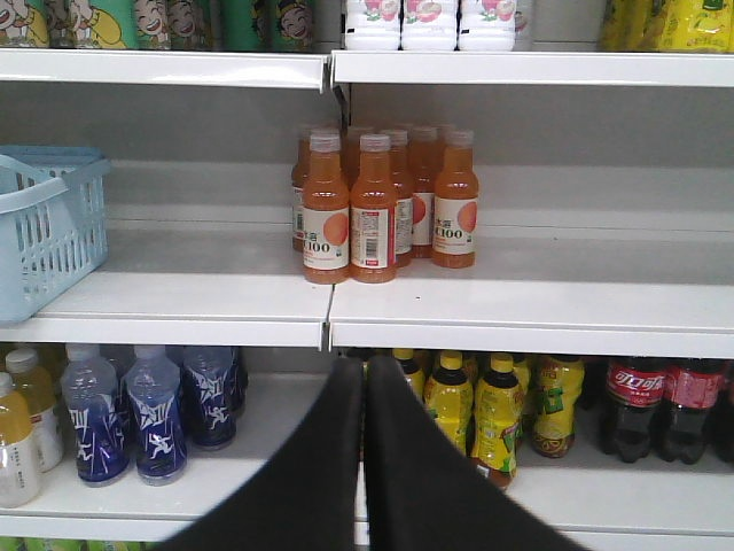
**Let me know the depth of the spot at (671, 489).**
Looking through the camera, the spot at (671, 489) is about 82.5 cm away.

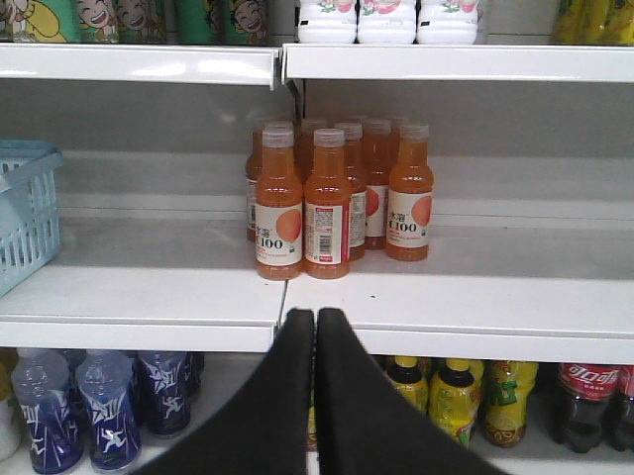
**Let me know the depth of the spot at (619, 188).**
Looking through the camera, the spot at (619, 188) is about 83.2 cm away.

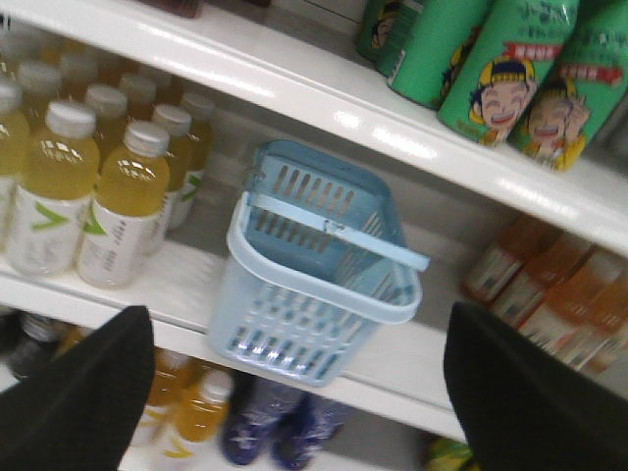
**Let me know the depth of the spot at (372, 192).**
Looking through the camera, the spot at (372, 192) is about 65.4 cm away.

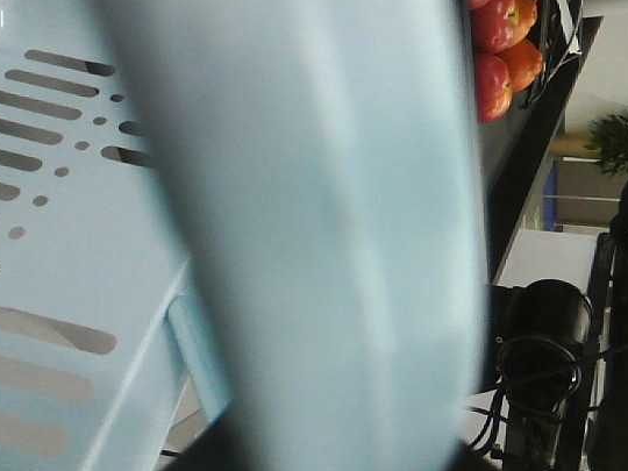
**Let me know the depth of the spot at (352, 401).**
Looking through the camera, the spot at (352, 401) is about 9.1 cm away.

